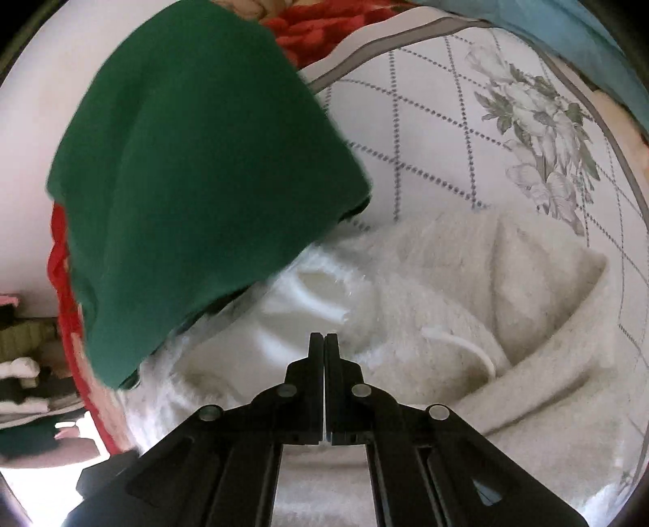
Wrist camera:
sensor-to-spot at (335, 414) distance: 7 cm.
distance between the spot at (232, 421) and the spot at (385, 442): 4 cm.
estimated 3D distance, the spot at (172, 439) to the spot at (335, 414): 5 cm.
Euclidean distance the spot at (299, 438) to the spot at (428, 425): 4 cm.
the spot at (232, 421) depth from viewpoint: 6 cm.
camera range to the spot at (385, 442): 5 cm.
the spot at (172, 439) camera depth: 5 cm.
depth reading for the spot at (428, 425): 6 cm.
